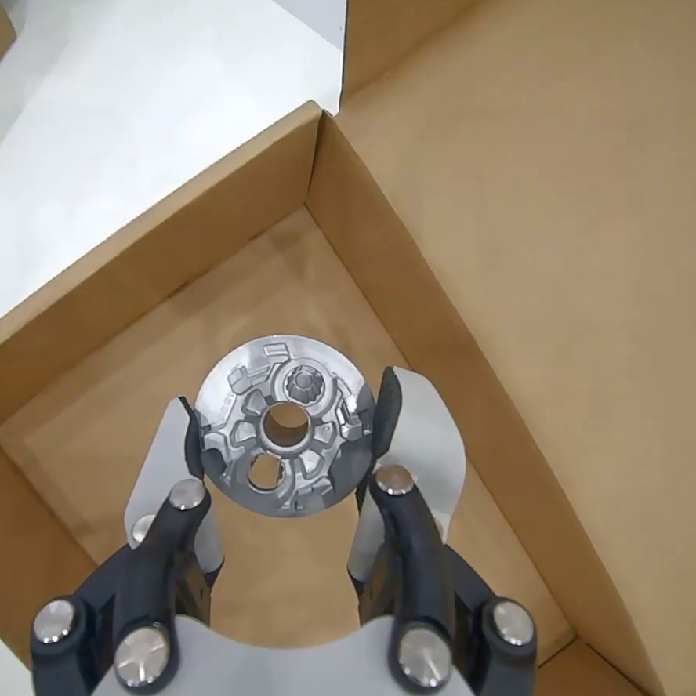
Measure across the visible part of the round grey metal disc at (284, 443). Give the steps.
Actual span ≈ 5.9 cm
Endpoints: (284, 335), (284, 517)
Span in the image = 517 - 335 = 182 px
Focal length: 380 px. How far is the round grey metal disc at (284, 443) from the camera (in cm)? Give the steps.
Depth = focal length · actual span / span in the image = 380 · 5.9 / 182 = 12.3 cm
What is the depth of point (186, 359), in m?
0.202
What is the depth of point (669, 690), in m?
0.165
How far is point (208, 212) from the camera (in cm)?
14.3
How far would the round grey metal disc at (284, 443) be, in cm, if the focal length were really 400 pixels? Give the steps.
Depth = focal length · actual span / span in the image = 400 · 5.9 / 182 = 13.0 cm
